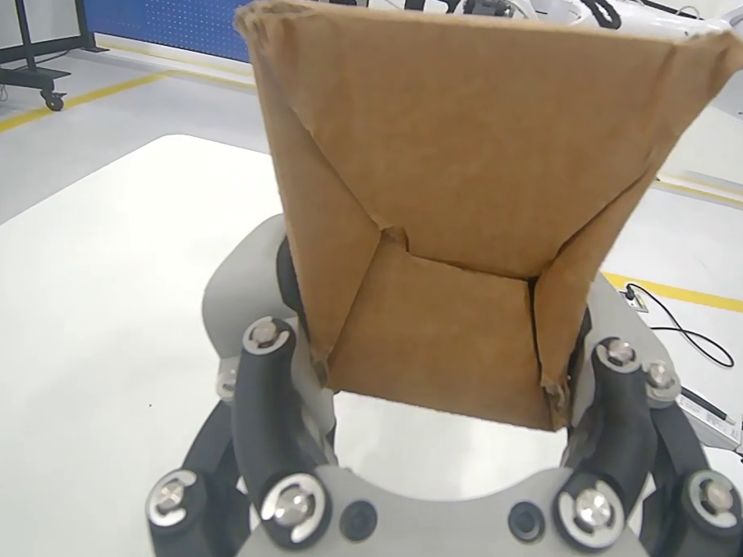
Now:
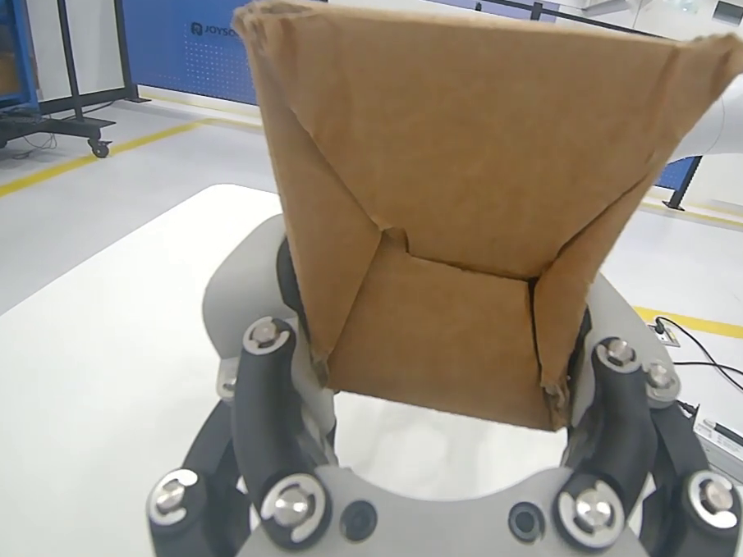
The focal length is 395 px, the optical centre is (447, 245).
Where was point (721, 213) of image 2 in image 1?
[694, 184]
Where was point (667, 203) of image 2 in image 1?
hidden
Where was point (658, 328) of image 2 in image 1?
[629, 294]
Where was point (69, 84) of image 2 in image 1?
[20, 32]
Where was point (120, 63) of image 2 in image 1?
[75, 9]
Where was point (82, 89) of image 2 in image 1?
[34, 37]
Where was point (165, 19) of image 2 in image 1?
out of view
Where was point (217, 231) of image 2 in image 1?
[166, 181]
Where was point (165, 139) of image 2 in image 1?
[124, 91]
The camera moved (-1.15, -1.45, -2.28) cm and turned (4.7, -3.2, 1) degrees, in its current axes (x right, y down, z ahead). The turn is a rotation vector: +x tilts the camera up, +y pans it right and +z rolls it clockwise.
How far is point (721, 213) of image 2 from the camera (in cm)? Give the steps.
Match in image 1: (694, 184)
Lens distortion: small
With the camera's turn undone = (694, 184) rotated by (-4.7, 3.2, -1) degrees = (722, 211)
Parallax in y = 211 - 213 = -2 px, too small to triangulate
Depth by eye ~ 313.7 cm
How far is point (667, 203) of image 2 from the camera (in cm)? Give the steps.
Match in image 1: hidden, so can't triangulate
Depth by eye ~ 307.3 cm
